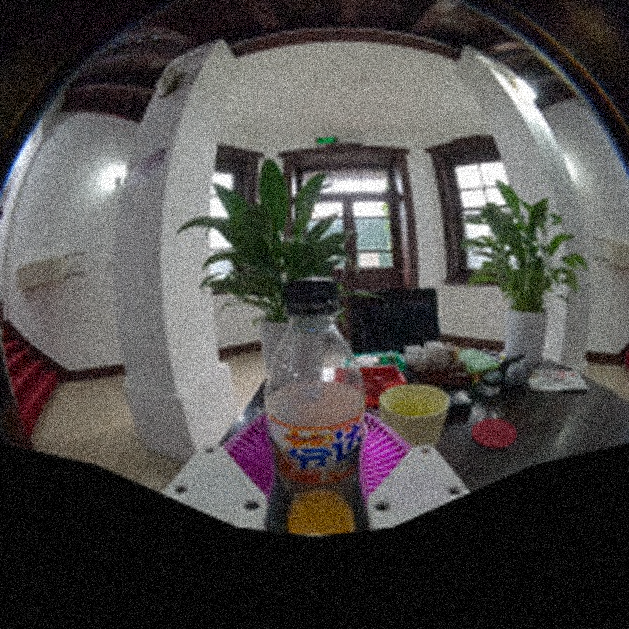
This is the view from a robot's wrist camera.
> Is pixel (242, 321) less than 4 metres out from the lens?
Yes
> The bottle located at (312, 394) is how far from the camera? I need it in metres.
~0.10 metres
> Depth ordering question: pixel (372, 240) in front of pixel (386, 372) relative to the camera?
No
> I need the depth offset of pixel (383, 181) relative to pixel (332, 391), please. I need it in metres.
~3.10 metres
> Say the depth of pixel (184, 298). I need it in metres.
~1.06 metres
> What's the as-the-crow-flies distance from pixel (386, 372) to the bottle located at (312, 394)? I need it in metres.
~0.41 metres
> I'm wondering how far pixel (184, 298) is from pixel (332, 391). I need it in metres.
~1.16 metres
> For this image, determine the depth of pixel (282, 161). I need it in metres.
~2.98 metres
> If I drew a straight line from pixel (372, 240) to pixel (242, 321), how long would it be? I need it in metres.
~2.15 metres
